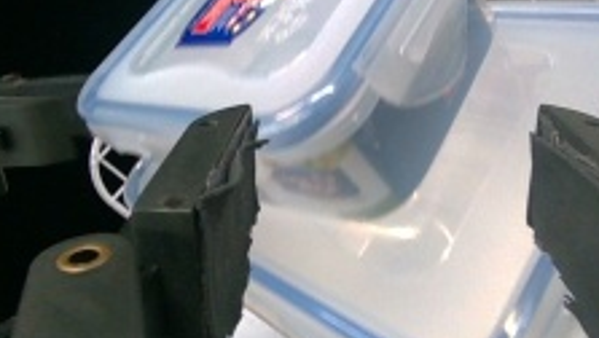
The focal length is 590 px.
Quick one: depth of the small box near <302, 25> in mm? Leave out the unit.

154

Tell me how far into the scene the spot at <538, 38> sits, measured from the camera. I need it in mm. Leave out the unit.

173

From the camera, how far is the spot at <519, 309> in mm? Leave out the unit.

128

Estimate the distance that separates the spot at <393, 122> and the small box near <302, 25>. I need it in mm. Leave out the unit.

36

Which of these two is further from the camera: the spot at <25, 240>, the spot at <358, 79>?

spot at <25, 240>

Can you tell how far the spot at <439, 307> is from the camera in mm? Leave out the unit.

140

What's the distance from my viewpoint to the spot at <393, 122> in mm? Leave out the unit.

148

